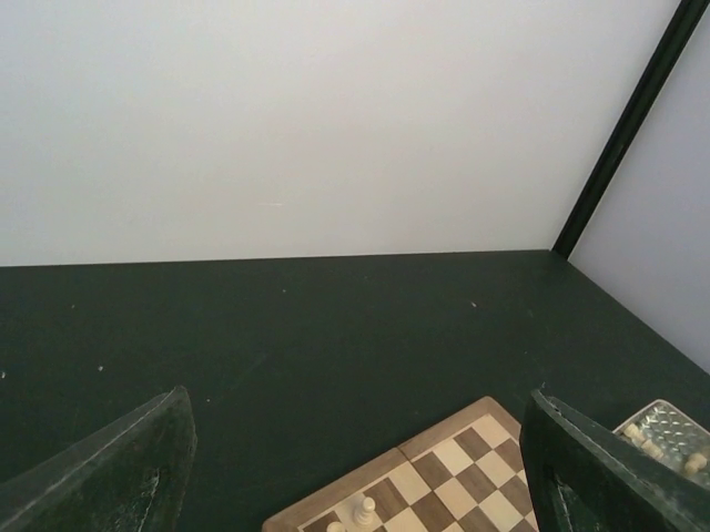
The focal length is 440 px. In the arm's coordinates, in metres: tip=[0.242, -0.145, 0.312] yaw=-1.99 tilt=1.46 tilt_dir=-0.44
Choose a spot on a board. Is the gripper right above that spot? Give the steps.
Board: at (455, 479)
Going straight down, the gripper lands: below the picture
Gap right in the picture ≈ 0.149 m
Gap up in the picture ≈ 0.174 m
Picture right, in the arm's axes = (cos(yaw), sin(yaw)) = (cos(-1.99), sin(-1.99)) = (-0.407, -0.913)
Picture up, in the arm's axes = (-sin(yaw), cos(yaw)) = (0.913, -0.407)
Move = gap right × picture right + gap up × picture up = 0.149 × (-0.407, -0.913) + 0.174 × (0.913, -0.407) = (0.098, -0.207) m
Goal = tip + move = (0.242, -0.145) + (0.098, -0.207) = (0.340, -0.352) m
Length of the move = √(0.098² + (-0.207)²) = 0.229 m
Lined up (within 0.02 m)? 0.229 ≥ 0.02, so no
